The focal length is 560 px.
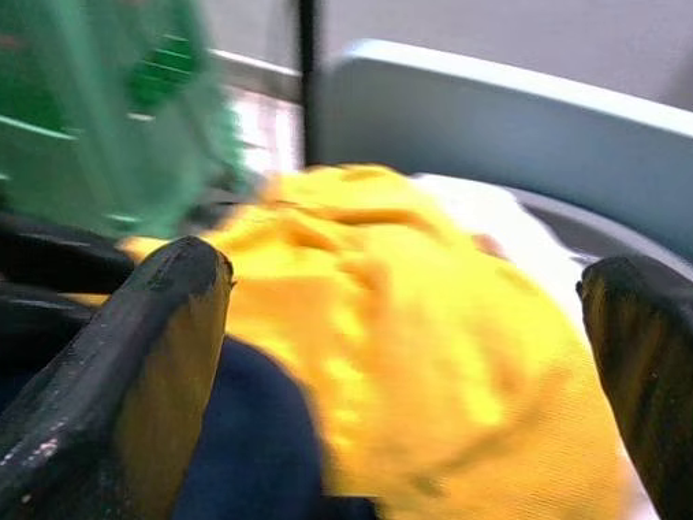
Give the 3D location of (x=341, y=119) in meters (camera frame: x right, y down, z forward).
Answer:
(-0.003, -0.082, 0.318)

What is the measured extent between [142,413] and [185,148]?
35.30 inches

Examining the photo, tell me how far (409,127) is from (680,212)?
5.68 inches

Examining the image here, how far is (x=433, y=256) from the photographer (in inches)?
7.97

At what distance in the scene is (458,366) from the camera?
0.180 m

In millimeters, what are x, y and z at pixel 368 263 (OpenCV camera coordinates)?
(8, 1, 210)

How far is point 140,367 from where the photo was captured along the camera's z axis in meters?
0.064

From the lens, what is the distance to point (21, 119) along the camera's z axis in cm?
83.4

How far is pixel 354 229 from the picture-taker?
0.230 metres

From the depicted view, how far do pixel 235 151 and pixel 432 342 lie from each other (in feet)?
2.983

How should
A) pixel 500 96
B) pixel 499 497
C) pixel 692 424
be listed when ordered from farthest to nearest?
1. pixel 500 96
2. pixel 499 497
3. pixel 692 424

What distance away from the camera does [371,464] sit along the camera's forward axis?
7.10 inches

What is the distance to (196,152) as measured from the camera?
0.929m

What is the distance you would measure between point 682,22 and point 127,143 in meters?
0.886

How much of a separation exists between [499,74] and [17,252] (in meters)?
0.225

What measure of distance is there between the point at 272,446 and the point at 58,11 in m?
0.674

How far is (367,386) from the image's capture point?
0.190 meters

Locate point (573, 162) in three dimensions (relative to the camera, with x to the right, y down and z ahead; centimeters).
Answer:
(11.5, -5.0, 27.2)

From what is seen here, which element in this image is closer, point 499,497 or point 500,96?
point 499,497

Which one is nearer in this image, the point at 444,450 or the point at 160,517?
the point at 160,517

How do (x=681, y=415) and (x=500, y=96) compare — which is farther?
(x=500, y=96)

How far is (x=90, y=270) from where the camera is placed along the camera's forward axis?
196 mm

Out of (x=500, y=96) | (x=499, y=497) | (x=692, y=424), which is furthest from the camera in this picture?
(x=500, y=96)
